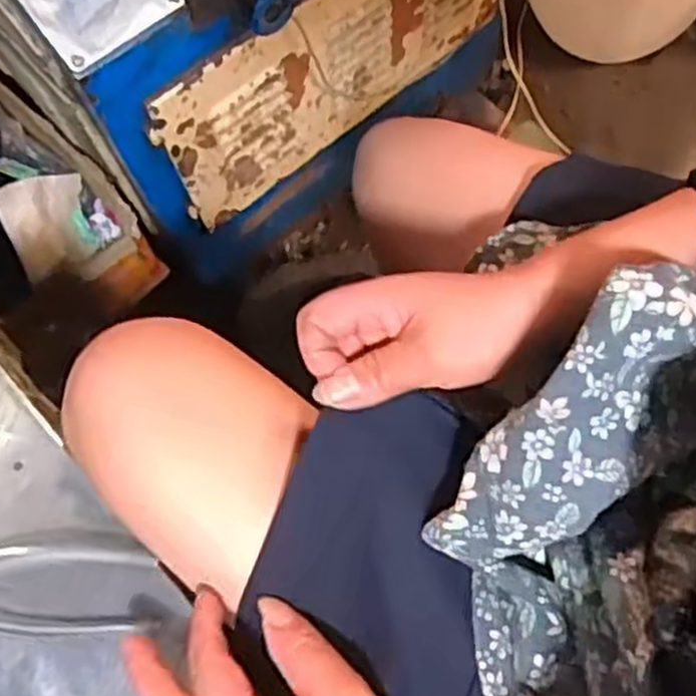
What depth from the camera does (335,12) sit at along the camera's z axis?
89.4 centimetres

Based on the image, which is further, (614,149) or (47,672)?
(614,149)

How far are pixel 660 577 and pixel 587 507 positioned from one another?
0.053m

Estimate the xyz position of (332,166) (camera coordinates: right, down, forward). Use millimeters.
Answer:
(-23, -291, 1249)

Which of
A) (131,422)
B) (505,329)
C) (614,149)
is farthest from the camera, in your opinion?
(614,149)

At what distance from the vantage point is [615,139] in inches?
58.56

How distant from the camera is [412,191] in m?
0.582

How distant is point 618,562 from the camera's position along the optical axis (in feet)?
1.137

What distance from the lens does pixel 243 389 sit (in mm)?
461

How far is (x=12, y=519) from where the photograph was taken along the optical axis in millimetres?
483

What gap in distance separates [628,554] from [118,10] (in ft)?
2.130

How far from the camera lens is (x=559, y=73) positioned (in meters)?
1.490

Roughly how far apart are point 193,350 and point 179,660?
0.525 feet

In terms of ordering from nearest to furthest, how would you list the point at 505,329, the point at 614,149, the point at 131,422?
the point at 505,329
the point at 131,422
the point at 614,149

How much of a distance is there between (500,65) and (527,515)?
3.969ft

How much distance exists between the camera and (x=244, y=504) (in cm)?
42.8

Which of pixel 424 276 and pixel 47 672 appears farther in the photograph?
pixel 47 672

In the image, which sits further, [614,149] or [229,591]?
[614,149]

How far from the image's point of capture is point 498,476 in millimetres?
347

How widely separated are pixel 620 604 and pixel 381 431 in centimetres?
13.8

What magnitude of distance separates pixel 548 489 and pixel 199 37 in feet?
2.033

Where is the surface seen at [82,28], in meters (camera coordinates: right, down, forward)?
(-0.244, -0.297, 0.726)

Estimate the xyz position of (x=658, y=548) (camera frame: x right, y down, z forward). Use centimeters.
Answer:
(13.5, 8.5, 35.4)
